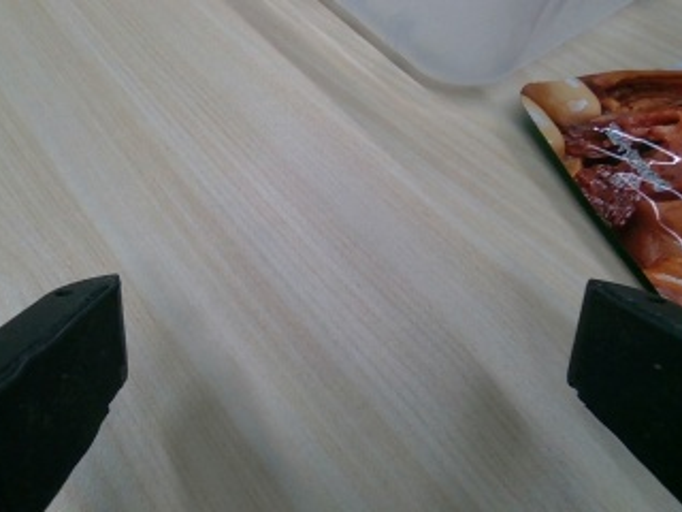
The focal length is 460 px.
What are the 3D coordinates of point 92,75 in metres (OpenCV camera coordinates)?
(-0.088, -0.064, 0.156)

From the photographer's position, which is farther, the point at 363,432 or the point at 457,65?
the point at 457,65

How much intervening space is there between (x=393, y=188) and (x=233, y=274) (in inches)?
2.16

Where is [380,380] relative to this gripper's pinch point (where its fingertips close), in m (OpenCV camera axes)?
(0.011, 0.024, 0.001)

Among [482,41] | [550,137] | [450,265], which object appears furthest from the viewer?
[482,41]

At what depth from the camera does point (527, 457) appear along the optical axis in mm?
109

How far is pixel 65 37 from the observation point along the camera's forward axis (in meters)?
0.165

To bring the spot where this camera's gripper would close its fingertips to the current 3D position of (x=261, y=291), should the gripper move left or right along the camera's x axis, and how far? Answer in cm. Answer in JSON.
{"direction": "left", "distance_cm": 2.0}

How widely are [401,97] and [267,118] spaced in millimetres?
47

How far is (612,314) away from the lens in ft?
0.267

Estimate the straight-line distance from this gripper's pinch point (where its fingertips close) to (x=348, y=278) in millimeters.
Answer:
14

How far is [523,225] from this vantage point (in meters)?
0.140

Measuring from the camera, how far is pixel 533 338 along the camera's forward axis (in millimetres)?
123

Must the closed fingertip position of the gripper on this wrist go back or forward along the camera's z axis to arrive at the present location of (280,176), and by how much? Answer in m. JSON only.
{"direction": "forward", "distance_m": 0.029}

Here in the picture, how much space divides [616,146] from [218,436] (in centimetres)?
14.4

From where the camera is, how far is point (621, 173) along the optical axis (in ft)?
0.478

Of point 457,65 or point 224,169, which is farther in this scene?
point 457,65

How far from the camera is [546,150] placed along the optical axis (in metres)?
0.155

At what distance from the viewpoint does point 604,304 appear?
83mm

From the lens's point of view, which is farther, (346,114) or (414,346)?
(346,114)

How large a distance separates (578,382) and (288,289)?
2.70 inches

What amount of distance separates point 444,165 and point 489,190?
0.62 inches

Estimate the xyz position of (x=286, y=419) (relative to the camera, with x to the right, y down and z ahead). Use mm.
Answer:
(-13, 38, 108)

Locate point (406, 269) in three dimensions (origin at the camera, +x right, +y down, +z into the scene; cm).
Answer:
(1.8, 0.4, 13.0)

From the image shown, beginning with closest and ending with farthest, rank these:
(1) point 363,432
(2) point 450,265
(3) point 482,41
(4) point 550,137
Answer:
(1) point 363,432
(2) point 450,265
(4) point 550,137
(3) point 482,41

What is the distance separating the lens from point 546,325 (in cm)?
12.5

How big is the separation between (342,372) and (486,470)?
39mm
